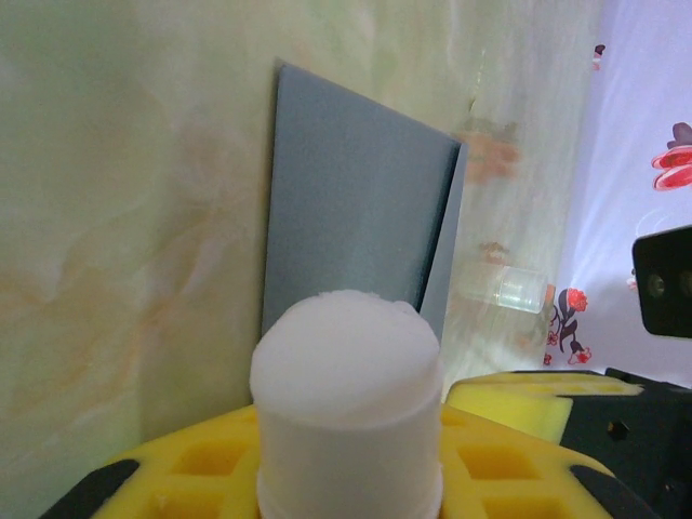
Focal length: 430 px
The Euclidean distance from the small white plastic stick seen at (346, 378) to the spot at pixel (168, 471) measures 1.3 inches.
The distance from the camera to the spot at pixel (620, 306) exceeds that to the spot at pixel (168, 471) by 18.0 inches.
Of the spot at pixel (689, 290) and the small white plastic stick seen at (346, 378), the more remote from the camera is the spot at pixel (689, 290).
As for the spot at pixel (136, 309) and the spot at pixel (471, 382), the farther away is the spot at pixel (471, 382).
In this image, the depth of the spot at pixel (595, 191) is roughly 20.1 inches.
The photo places the spot at pixel (462, 390) at a depth of 5.9 inches.
